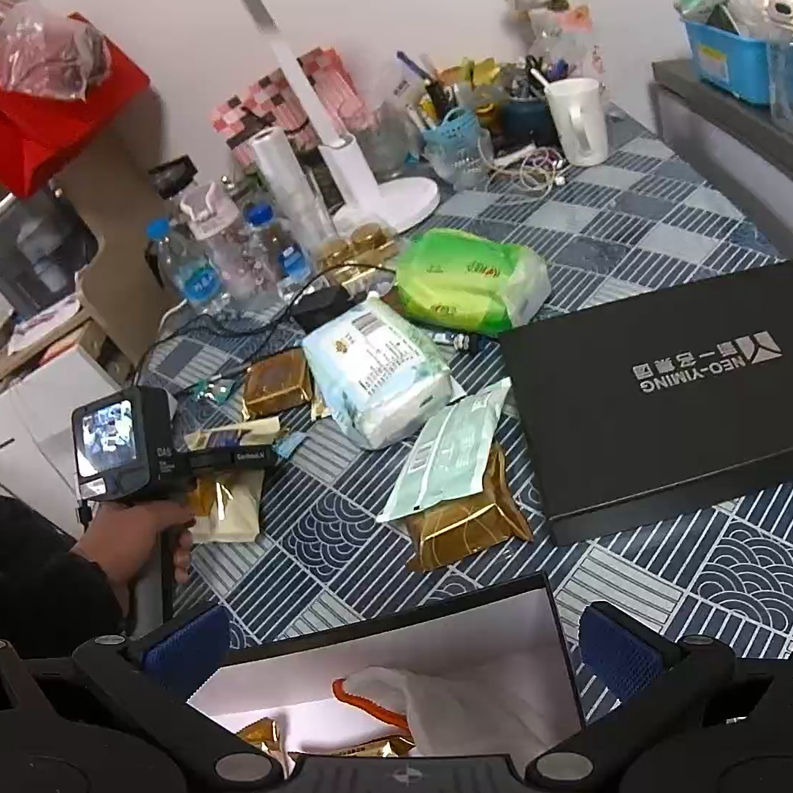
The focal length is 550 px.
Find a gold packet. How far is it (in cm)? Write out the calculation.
Location: (457, 529)
Endpoints: (404, 523), (509, 491)
Size in the image = √((509 - 404)² + (523 - 491)²) = 110 px
Actual size ≈ 8.0 cm
Depth = focal length · actual size / size in the image = 550 · 8.0 / 110 = 40.0 cm
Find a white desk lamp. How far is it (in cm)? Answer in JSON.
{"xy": [400, 202], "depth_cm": 73.2}
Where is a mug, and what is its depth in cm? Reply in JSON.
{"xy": [575, 100], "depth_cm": 57.8}
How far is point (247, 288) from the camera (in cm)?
68.0
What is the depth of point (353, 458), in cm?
49.7
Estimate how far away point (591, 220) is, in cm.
58.8
